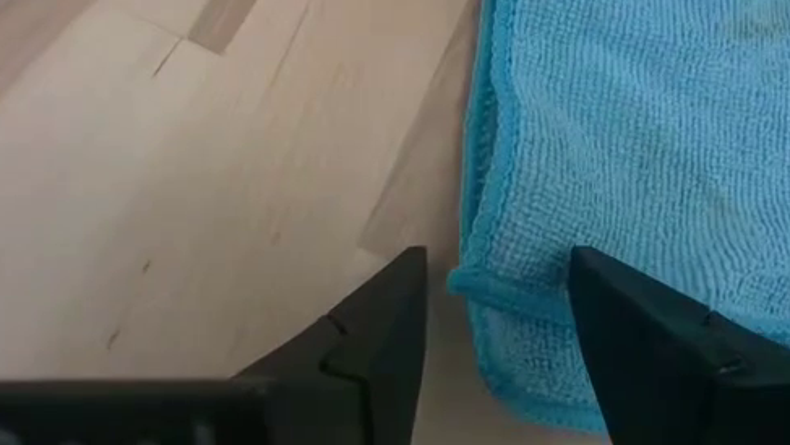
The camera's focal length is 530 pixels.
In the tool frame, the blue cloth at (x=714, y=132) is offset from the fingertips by 5.5 cm to the right, 2.0 cm up and 2.9 cm forward.
